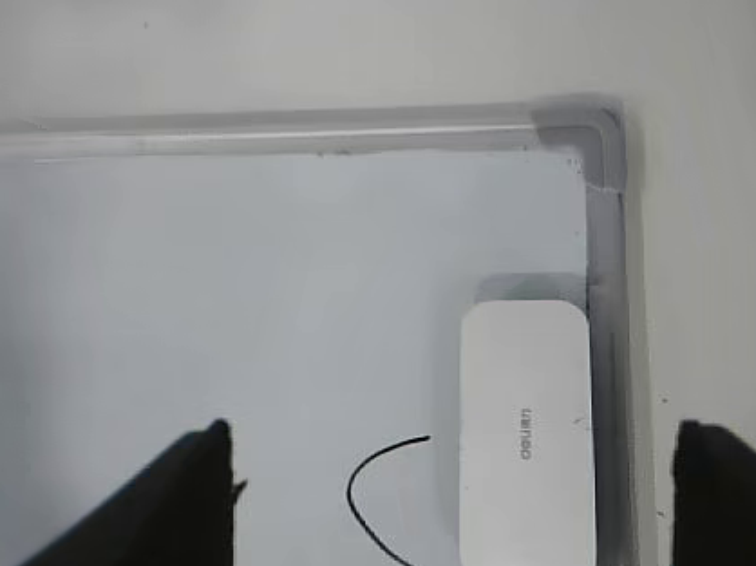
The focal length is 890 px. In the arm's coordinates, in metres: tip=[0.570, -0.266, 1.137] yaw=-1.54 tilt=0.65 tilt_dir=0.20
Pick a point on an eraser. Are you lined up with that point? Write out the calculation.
Eraser: at (525, 443)
Where the gripper would land if lowered straight down: (516, 490)
Gap right in the picture ≈ 0.005 m
Gap up in the picture ≈ 0.021 m
Picture right, in the arm's axes = (cos(yaw), sin(yaw)) = (cos(-1.54), sin(-1.54)) = (0.031, -1.000)
Picture up, in the arm's axes = (-sin(yaw), cos(yaw)) = (1.000, 0.031)
Move = gap right · picture right + gap up · picture up = 0.005 · (0.031, -1.000) + 0.021 · (1.000, 0.031) = (0.021, -0.004) m
Goal = tip + move = (0.570, -0.266) + (0.021, -0.004) = (0.591, -0.270) m
Distance to move = √(0.021² + (-0.004)²) = 0.021 m
Lined up (within 0.02 m)? 0.021 ≥ 0.02, so no
